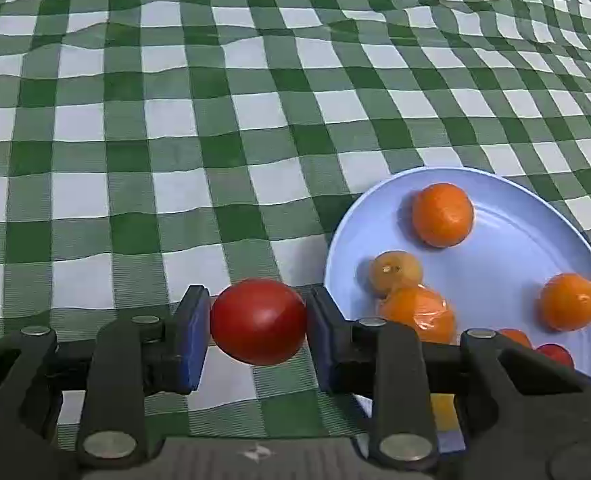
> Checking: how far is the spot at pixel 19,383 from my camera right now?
~7.2 centimeters
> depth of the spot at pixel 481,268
~29.8 centimeters
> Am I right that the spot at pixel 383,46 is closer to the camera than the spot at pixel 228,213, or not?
no
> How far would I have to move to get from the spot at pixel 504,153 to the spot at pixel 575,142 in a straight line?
~9.8 centimeters
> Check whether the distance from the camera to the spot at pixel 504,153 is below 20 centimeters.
no
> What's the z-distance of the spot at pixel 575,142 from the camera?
~40.3 centimeters
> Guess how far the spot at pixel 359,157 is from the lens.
~33.2 centimeters
